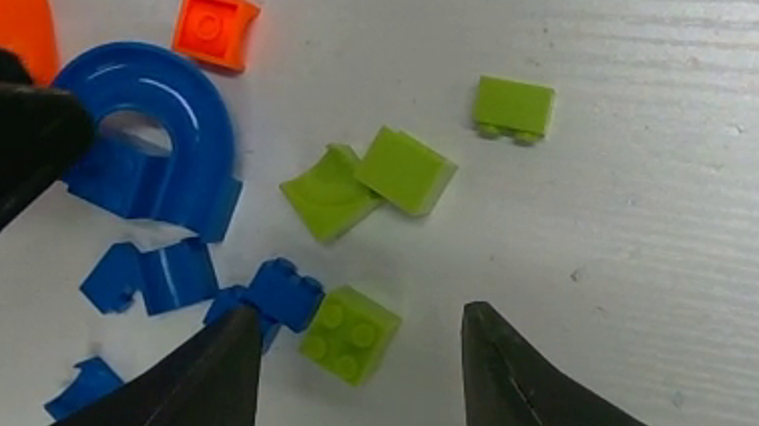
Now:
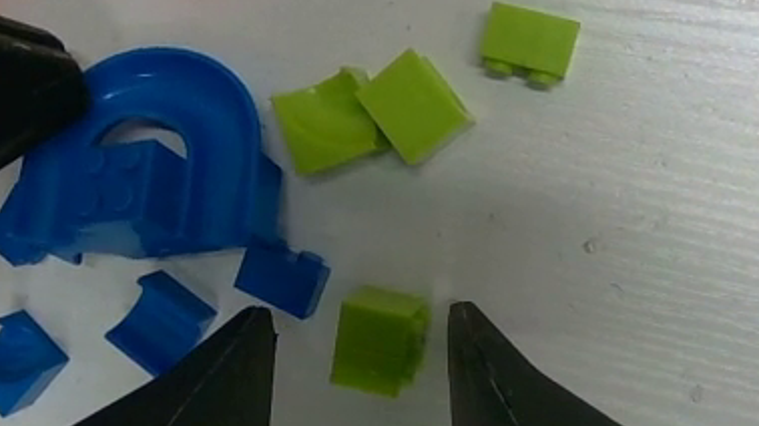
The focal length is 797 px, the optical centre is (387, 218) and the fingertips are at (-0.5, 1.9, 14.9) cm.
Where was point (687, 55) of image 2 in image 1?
[647, 110]
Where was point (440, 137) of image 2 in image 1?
[440, 190]
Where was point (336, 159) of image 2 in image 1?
[346, 219]
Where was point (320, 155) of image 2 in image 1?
[330, 216]
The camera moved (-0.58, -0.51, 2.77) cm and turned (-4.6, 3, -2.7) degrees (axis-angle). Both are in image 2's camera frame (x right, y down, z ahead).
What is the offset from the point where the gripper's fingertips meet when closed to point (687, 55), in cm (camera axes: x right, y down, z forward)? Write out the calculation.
Same point in image 1: (647, 110)
Lens distortion: small
Without the rotation = (647, 110) rotated by (4.6, -3, 2.7) degrees = (611, 58)
Disparity in x = 611 − 687 = -76 px
Pixels from centre = 611 − 387 = 224 px
Depth = (focal length × move right − pixels from centre × move ahead) ÷ disparity = (797 × (-0.58) − 224 × 2.77) ÷ (-76) = (-462.26 − 620.48) ÷ (-76) = -1082.74 ÷ (-76) = 14.2 cm
Right of the camera = (x − centre x) × depth ÷ focal length = (687 − 387) × 14.2 ÷ 797 = 5.3 cm
Down from the camera = (y − centre y) × depth ÷ focal length = (55 − 218) × 14.2 ÷ 797 = -2.9 cm
From the fingertips = (right, down, depth) − fingertips = (5.3, -2.9, 14.2) − (-0.5, 1.9, 14.9) = (5.8, -4.8, -0.7) cm
Would the fingertips close on that exact spot? no
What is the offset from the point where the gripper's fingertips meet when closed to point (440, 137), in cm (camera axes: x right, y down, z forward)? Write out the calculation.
Same point in image 1: (440, 190)
Lens distortion: small
Without the rotation = (440, 190) rotated by (4.6, -3, 2.7) degrees = (401, 127)
Disparity in x = 401 − 440 = -39 px
Pixels from centre = 401 − 387 = 14 px
Depth = (focal length × move right − pixels from centre × move ahead) ÷ disparity = (797 × (-0.58) − 14 × 2.77) ÷ (-39) = (-462.26 − 38.78) ÷ (-39) = -501.04 ÷ (-39) = 12.8 cm
Right of the camera = (x − centre x) × depth ÷ focal length = (440 − 387) × 12.8 ÷ 797 = 0.9 cm
Down from the camera = (y − centre y) × depth ÷ focal length = (137 − 218) × 12.8 ÷ 797 = -1.3 cm
From the fingertips = (right, down, depth) − fingertips = (0.9, -1.3, 12.8) − (-0.5, 1.9, 14.9) = (1.4, -3.2, -2.1) cm
Would the fingertips close on that exact spot? no
